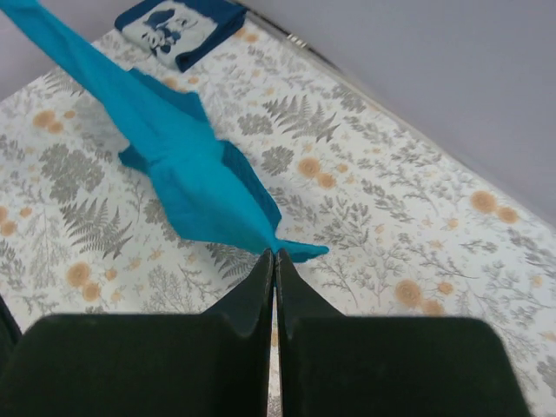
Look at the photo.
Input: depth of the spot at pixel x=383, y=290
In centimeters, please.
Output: 51.1
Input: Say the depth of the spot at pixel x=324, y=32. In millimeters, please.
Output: 662
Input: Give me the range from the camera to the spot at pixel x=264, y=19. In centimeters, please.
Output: 76.9
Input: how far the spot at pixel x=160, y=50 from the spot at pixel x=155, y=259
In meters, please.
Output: 0.454
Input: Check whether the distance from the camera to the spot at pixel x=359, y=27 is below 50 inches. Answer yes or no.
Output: yes
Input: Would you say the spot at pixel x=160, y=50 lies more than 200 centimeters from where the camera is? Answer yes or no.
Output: no
